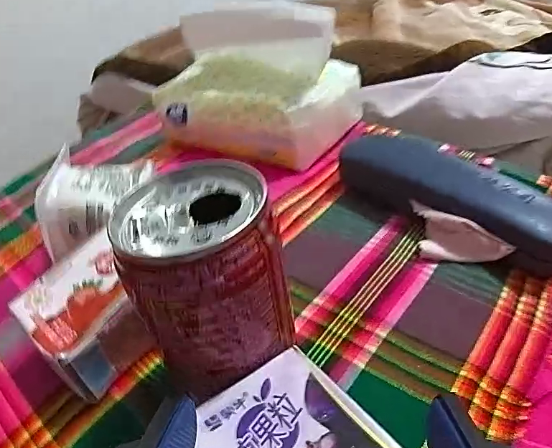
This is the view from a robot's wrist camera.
| pixel (447,266) depth estimate | 20.7 centimeters |
| farther from viewpoint pixel (525,215) vs pixel (377,162) | pixel (377,162) |
| pixel of the opened red milk can | (203,276) |
